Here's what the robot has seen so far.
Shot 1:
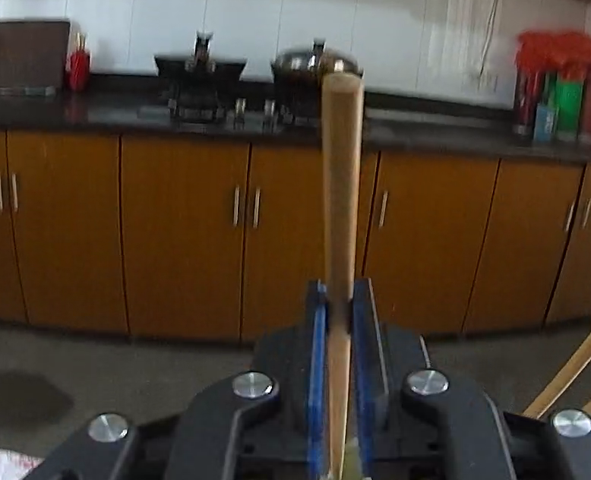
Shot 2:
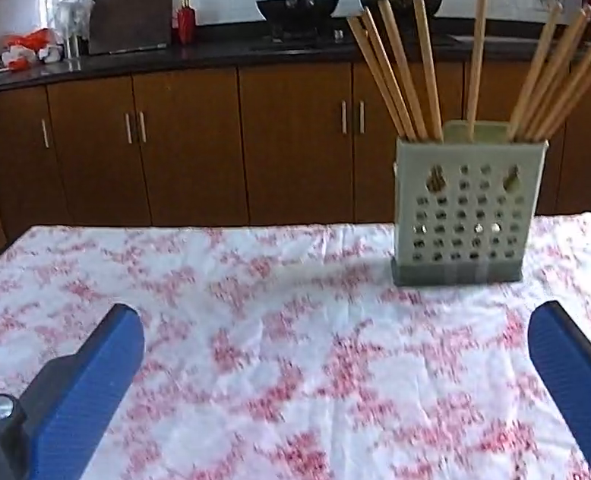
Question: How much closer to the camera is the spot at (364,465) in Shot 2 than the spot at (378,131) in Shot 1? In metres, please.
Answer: 1.18 m

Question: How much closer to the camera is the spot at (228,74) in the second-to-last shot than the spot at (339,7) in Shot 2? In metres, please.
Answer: 0.43 m

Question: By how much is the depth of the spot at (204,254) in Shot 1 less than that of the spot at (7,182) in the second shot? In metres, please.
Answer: 0.30 m

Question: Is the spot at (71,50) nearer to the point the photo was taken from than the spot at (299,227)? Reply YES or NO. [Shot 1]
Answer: NO

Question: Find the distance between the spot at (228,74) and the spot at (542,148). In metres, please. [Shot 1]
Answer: 1.14 m

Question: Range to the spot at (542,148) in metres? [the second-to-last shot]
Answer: 1.50 m

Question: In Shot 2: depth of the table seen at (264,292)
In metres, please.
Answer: 0.44 m

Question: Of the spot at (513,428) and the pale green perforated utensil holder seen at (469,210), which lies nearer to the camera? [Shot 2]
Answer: the spot at (513,428)

